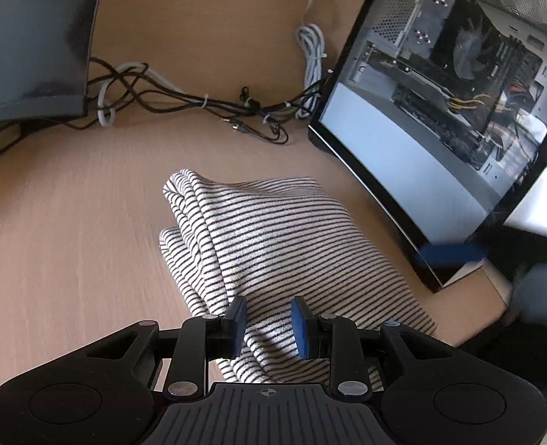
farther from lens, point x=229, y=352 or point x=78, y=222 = point x=78, y=222
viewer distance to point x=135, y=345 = 2.8 in
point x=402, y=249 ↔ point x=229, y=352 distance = 12.0 in
